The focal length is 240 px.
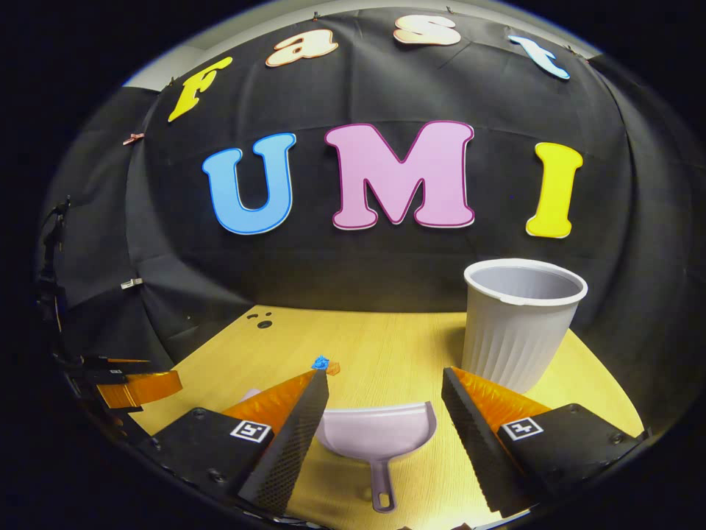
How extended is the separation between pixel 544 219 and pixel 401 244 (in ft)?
1.315

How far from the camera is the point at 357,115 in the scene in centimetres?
46.0

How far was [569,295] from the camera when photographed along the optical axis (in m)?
0.262

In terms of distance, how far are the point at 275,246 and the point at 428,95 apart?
625mm

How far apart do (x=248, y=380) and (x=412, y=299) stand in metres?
0.515

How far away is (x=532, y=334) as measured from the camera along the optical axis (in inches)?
9.40

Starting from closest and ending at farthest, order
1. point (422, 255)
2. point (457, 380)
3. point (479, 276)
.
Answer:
point (457, 380), point (479, 276), point (422, 255)

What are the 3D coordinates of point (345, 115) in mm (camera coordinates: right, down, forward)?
(-33, -410, 466)

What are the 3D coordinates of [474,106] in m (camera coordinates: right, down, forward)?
(0.267, -0.433, 0.377)

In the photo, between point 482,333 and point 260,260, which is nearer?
point 482,333

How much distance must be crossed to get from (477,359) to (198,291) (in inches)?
35.92

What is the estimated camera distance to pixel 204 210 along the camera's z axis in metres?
0.658

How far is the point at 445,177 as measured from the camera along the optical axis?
481 millimetres

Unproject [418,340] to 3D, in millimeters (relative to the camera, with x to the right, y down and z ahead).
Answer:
(164, 221, 560)

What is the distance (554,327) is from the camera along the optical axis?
0.224 metres

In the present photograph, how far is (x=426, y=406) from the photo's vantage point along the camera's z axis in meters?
0.333

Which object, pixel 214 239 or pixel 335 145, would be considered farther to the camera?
pixel 214 239

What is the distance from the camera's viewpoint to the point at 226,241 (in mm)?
700

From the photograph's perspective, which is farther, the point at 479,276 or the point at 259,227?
the point at 259,227

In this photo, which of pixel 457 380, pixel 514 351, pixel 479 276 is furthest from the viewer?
pixel 479 276

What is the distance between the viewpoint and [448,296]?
0.629 metres

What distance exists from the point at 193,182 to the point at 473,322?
89.4 cm

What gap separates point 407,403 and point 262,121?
828 millimetres
